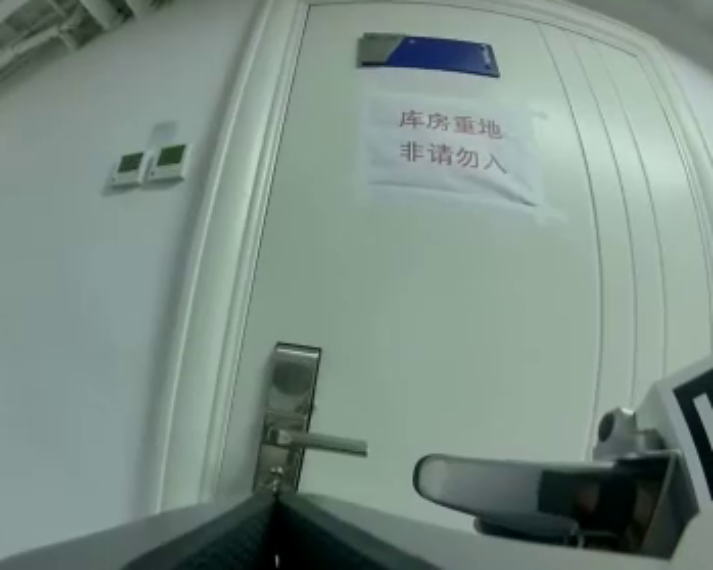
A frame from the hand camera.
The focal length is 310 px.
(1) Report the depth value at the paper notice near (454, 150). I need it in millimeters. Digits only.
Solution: 544
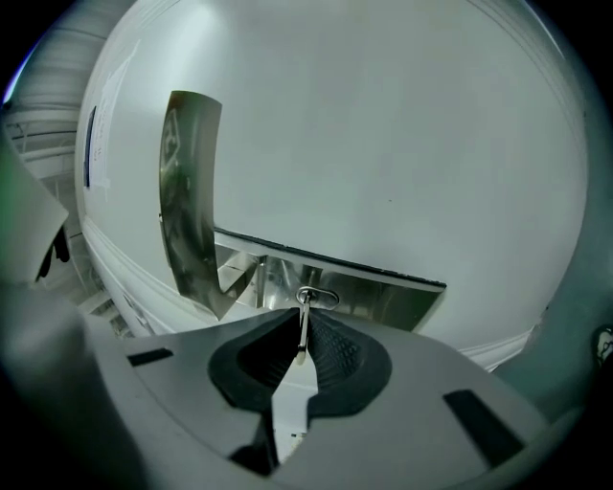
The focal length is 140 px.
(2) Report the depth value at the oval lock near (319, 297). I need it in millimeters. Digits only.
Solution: 131
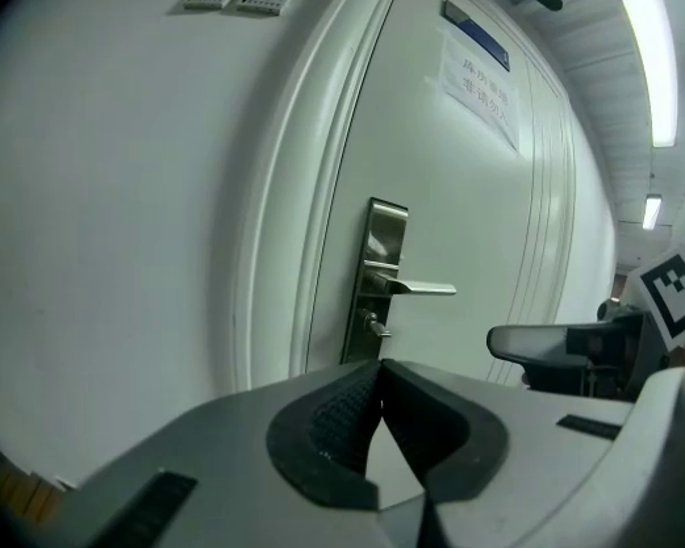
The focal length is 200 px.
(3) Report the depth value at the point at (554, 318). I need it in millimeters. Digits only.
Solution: 555
